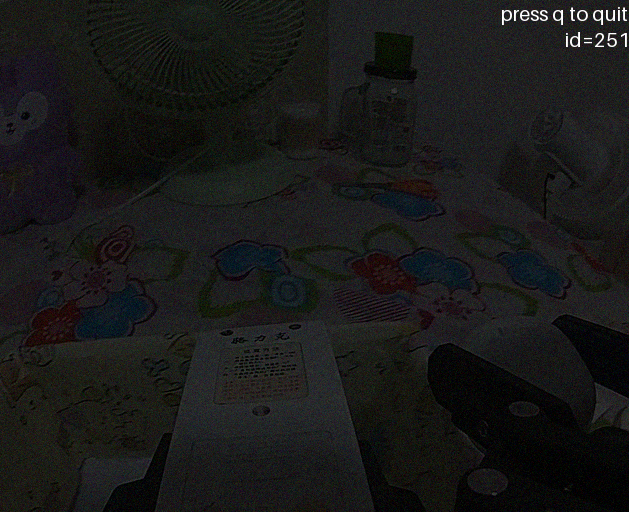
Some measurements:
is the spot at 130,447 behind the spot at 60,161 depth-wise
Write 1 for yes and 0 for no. 0
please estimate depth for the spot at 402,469 0.18 m
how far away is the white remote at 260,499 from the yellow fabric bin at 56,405 0.16 m
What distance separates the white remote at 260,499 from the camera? 0.07 m
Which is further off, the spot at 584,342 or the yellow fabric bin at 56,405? the yellow fabric bin at 56,405
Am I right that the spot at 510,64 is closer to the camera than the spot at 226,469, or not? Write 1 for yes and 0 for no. 0
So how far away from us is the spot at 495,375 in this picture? 0.10 m
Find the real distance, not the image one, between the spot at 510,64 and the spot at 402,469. 0.86 m
